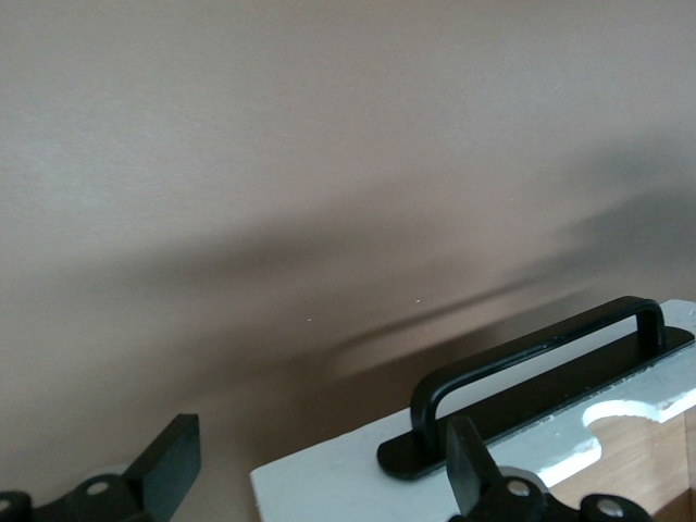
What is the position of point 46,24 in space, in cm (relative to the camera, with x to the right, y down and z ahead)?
(-17.5, -13.8, 24.0)

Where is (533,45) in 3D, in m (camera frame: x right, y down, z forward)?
(0.162, -0.197, 0.372)

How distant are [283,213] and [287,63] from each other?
0.10 metres

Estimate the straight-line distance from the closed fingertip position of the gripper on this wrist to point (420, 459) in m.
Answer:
0.06

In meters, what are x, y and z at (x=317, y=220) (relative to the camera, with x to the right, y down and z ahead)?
(-0.026, -0.034, 0.318)

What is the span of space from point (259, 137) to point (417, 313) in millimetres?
192

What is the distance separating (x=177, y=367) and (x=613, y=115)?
465mm

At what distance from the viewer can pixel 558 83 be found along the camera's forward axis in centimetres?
38.9

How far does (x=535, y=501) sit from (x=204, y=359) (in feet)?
0.82

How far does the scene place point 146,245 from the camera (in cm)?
27.5

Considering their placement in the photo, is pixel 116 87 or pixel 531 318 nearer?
pixel 116 87

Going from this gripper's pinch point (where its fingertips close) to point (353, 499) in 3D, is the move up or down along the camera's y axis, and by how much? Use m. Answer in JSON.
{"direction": "down", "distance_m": 0.042}

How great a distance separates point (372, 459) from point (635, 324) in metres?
0.19

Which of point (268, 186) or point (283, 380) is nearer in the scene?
point (268, 186)

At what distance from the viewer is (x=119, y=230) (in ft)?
0.88

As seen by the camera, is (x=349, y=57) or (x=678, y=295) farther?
(x=678, y=295)

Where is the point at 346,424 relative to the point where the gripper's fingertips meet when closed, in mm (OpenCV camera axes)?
(6, 71, 189)

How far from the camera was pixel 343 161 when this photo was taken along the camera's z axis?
0.32m

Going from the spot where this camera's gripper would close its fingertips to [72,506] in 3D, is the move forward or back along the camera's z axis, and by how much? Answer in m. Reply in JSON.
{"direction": "back", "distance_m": 0.066}

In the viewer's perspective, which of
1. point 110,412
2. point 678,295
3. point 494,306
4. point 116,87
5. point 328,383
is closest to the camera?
point 116,87

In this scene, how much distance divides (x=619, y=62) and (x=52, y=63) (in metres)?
0.48

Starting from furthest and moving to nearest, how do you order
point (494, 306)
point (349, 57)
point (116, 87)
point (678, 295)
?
point (678, 295), point (494, 306), point (349, 57), point (116, 87)

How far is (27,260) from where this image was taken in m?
0.25

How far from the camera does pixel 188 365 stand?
297 mm

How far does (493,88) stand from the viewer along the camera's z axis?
1.189ft

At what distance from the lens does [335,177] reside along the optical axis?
0.32 meters

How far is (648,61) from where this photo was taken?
43.1cm
